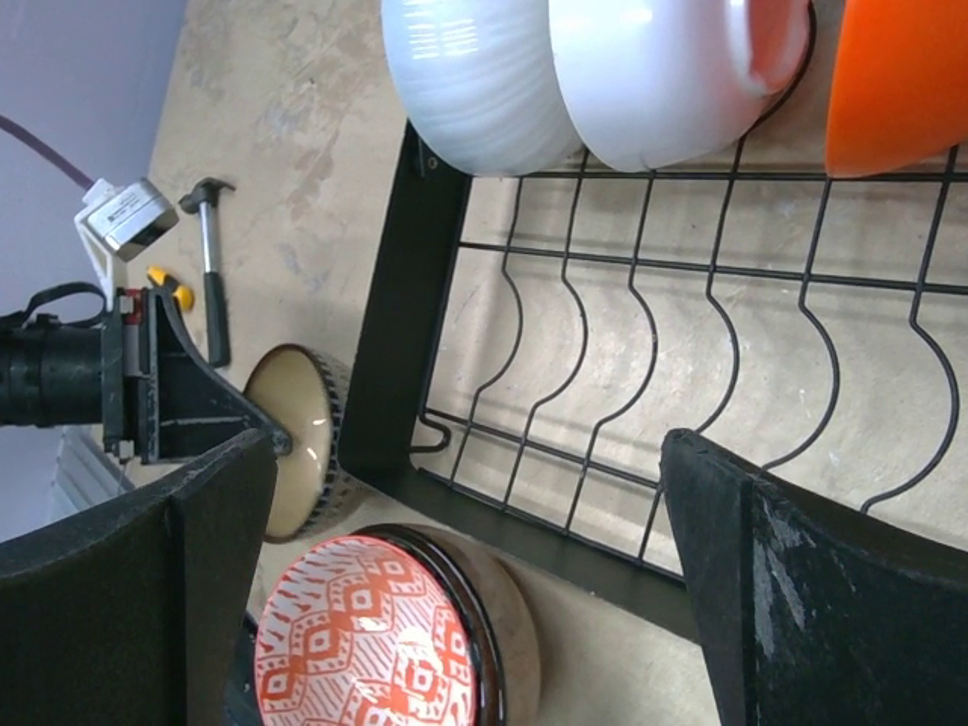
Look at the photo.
Question: In this picture, the orange bowl @ (956,68) is left of the gripper or right?
Answer: right

Question: Quick one: lateral offset from the jaws to the red geometric bowl @ (368,637)?
Answer: 5.2 centimeters to the left

Question: At what distance from the camera does the orange bowl @ (956,68) appear?
Answer: 15.6 centimeters

Question: The red geometric bowl @ (368,637) — how far ahead of the fingertips along the approach axis?
Answer: 2.1 centimeters

